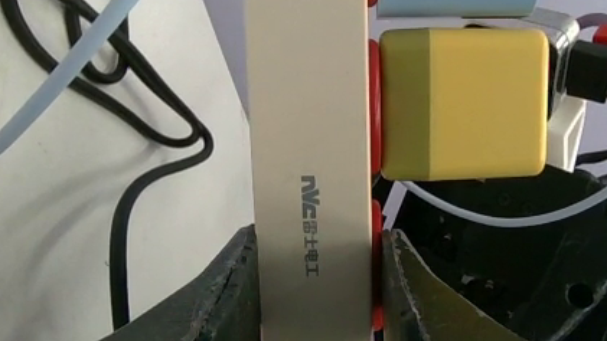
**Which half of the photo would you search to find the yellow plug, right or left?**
right

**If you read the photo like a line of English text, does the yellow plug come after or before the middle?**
after

